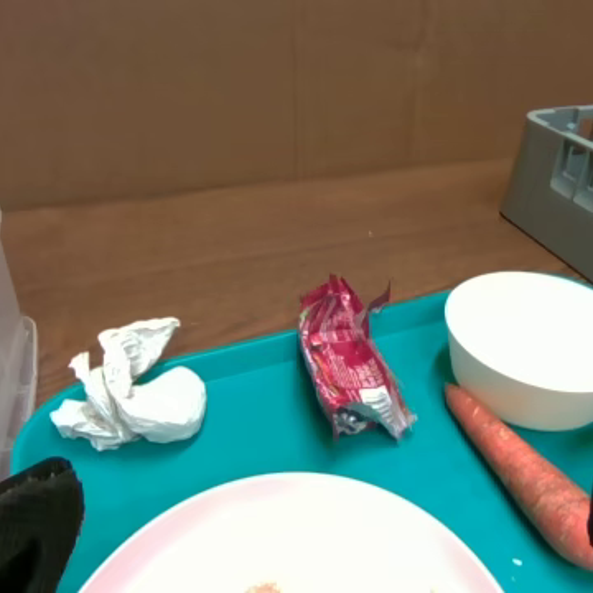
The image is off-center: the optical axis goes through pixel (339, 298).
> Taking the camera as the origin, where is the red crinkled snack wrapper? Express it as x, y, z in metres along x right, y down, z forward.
(0.014, 0.059, 0.324)
